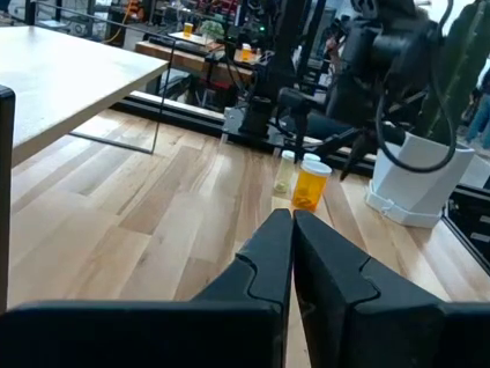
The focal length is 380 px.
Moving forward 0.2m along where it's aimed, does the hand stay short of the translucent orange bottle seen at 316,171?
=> Yes.
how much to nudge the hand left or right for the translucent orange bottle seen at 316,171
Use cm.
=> 6.5cm right.
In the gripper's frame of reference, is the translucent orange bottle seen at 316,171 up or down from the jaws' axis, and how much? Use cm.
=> 14.6cm down.
